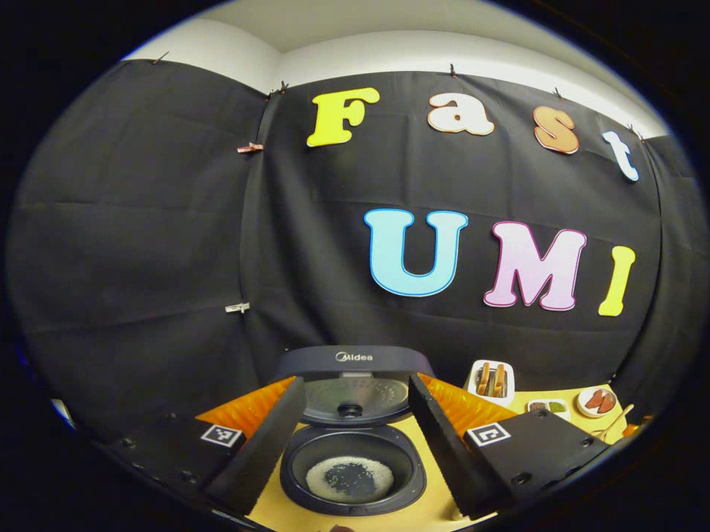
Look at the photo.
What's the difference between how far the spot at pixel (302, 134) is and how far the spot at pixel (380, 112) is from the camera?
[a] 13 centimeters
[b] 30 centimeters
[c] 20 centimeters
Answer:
a
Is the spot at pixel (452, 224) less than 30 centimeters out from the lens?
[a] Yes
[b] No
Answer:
b
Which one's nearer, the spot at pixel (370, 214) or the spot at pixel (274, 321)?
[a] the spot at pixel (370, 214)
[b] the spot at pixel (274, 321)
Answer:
a
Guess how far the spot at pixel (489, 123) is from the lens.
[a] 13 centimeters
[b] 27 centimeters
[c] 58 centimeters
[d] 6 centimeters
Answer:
c
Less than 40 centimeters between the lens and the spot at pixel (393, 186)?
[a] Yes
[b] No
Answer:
b
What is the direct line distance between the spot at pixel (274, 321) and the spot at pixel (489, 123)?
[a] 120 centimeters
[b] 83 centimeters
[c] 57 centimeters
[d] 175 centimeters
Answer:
a
